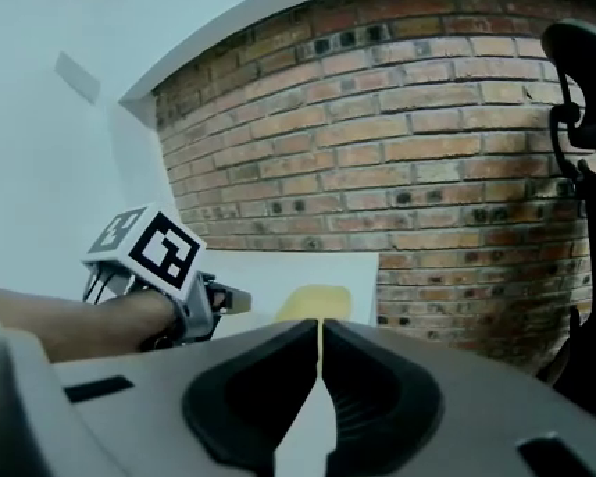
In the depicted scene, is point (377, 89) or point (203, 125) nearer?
point (377, 89)

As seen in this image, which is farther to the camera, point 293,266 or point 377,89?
point 293,266

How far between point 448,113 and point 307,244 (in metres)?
0.52

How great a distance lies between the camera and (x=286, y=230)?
663 millimetres

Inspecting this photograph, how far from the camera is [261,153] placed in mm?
595

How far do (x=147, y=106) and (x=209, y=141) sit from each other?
0.39 meters

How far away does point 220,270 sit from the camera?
0.67 metres

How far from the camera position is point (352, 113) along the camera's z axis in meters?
0.45

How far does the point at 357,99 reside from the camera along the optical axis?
1.416 feet

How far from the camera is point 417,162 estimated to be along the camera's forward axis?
17.13 inches

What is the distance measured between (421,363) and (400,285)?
588 mm

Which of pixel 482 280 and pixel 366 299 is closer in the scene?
pixel 366 299

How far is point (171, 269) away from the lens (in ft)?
0.54

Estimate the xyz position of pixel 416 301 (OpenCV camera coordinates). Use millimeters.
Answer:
(359, 200, 576)

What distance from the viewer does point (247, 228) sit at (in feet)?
2.39

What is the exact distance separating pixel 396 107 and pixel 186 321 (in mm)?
548

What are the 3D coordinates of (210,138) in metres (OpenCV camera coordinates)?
(-0.305, -0.334, 0.652)
